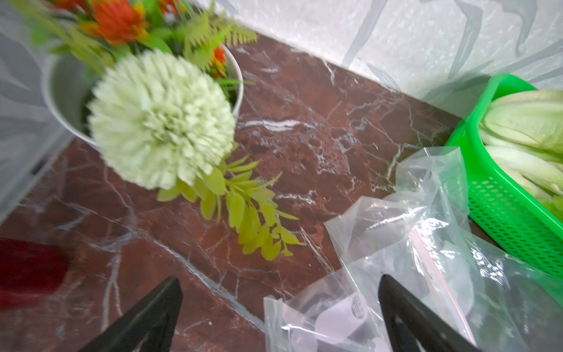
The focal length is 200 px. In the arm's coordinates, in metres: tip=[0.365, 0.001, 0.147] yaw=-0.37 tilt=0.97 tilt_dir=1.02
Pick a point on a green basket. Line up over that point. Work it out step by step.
Green basket: pixel (507, 213)
Where the gripper would land: (249, 285)
Gap right in the image ≈ 0.334 m
Gap up in the image ≈ 0.078 m
Image right, in the arm's axes = (cos(yaw), sin(yaw)) = (cos(-0.37), sin(-0.37)) = (0.932, -0.362)
Image up, in the arm's axes = (-sin(yaw), cos(yaw)) = (0.362, 0.932)
Move = gap right * image right + gap up * image up = 0.334 * (0.932, -0.362) + 0.078 * (0.362, 0.932) = (0.340, -0.048) m
New position = tip + move = (0.365, 0.001) + (0.340, -0.048) = (0.705, -0.047) m
Length of the move = sqrt(0.340^2 + (-0.048)^2) = 0.343 m
Lined up to begin with (within 0.02 m)? 0.343 >= 0.02, so no
